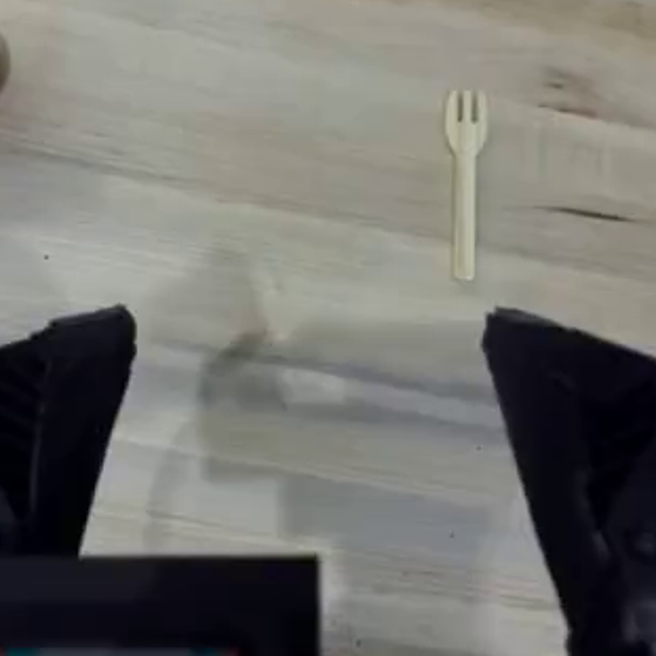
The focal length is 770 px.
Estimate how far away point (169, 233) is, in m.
0.44
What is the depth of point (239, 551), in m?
0.43
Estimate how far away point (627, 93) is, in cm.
46.5
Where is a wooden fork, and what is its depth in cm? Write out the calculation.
Location: (465, 180)
Edge pixels: (466, 91), (466, 281)
Apparent span = 281 - 91 = 190 px
Real span ~ 11.3 cm
Depth = focal length * real span / apparent span = 770 * 11.3 / 190 = 45.8 cm
